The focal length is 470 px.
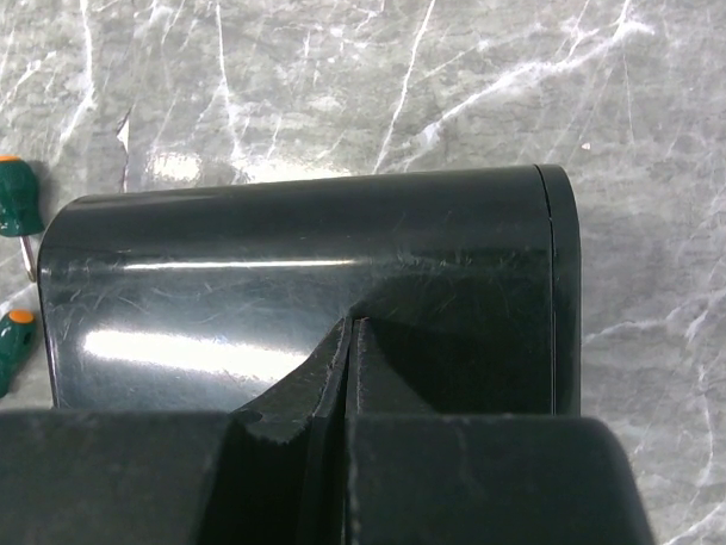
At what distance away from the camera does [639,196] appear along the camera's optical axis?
30.0 cm

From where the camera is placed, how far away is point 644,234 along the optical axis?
11.91 inches

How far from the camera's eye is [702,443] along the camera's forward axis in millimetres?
311

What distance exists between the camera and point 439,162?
0.321 metres

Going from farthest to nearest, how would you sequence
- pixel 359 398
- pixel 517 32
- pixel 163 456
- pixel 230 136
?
pixel 230 136, pixel 517 32, pixel 359 398, pixel 163 456

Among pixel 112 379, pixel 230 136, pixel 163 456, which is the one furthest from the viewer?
pixel 230 136

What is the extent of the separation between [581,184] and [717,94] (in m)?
0.095

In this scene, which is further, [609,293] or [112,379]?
[609,293]

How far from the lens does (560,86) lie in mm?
301

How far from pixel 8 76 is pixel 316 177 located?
265 millimetres

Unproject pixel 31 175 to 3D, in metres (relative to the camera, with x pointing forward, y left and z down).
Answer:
(0.368, 0.261, -0.076)

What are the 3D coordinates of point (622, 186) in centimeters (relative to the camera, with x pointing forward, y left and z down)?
(30.2, -17.0, -5.6)

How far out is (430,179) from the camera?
0.535 ft

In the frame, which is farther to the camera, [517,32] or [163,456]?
[517,32]

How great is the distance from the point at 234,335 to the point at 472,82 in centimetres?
24.2

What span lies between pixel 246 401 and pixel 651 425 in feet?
0.954

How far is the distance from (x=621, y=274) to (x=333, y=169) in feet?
0.686

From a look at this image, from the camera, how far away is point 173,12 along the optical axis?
0.341 m

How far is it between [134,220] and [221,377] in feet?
0.217

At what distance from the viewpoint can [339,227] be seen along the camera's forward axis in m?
0.155

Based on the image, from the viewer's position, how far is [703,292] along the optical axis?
300mm

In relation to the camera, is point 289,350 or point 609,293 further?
point 609,293

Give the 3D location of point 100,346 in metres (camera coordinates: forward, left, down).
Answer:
(0.169, 0.095, 0.027)
